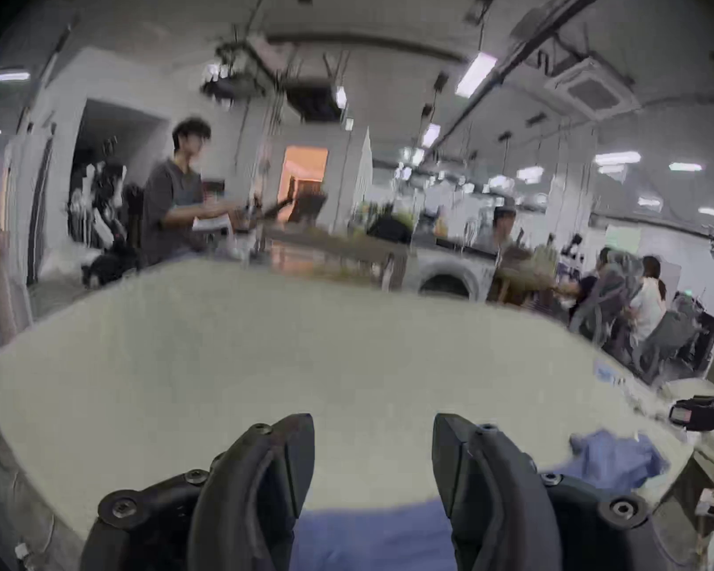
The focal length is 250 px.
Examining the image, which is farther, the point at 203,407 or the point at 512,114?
the point at 512,114

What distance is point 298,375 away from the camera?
430mm

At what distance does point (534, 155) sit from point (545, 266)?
7.407 m

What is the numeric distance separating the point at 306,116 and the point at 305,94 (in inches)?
40.35

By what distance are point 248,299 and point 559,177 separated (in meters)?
7.751

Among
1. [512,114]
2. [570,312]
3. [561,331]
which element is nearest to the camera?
[561,331]

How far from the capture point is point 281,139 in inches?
223.55

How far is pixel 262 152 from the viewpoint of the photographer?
5.407 metres

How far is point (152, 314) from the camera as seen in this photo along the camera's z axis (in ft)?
1.652

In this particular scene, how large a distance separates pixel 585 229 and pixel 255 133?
8.795 m

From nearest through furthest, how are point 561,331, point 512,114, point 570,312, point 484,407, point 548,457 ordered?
1. point 548,457
2. point 484,407
3. point 561,331
4. point 570,312
5. point 512,114

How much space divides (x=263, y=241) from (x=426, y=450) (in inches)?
56.52

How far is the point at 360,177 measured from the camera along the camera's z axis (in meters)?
6.369

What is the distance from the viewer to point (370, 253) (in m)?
1.351

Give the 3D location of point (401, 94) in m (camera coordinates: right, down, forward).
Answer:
(1.300, -6.128, 6.500)

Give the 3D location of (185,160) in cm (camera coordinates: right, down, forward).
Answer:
(-102.5, -76.0, 117.0)

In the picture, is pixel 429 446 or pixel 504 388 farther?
pixel 504 388

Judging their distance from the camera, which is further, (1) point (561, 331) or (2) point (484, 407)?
(1) point (561, 331)

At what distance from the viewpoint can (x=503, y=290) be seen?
153.1 centimetres

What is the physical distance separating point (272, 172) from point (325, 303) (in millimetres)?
6227

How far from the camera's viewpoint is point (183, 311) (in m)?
0.563

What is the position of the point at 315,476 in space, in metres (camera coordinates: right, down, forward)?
(-0.053, 0.228, 0.241)

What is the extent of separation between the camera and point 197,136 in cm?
114.9
